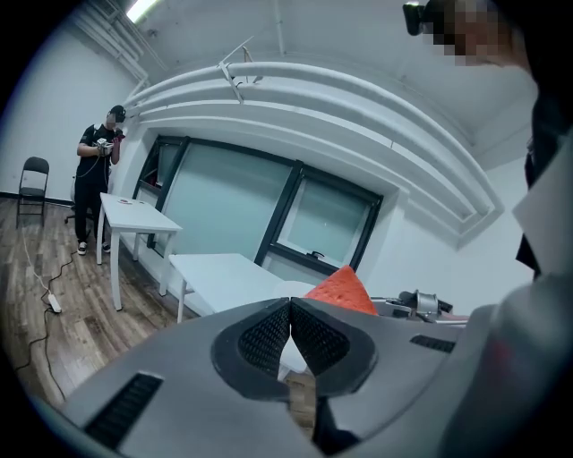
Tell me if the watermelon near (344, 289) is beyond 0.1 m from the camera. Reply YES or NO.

YES

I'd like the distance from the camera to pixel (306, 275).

~1.30 m

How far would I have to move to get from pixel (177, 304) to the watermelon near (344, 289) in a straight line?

~1.57 m

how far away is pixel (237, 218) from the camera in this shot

~1.38 m

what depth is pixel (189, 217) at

~1.46 m

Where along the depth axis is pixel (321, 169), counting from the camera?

~1.24 m

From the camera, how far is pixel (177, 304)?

~1.00 m

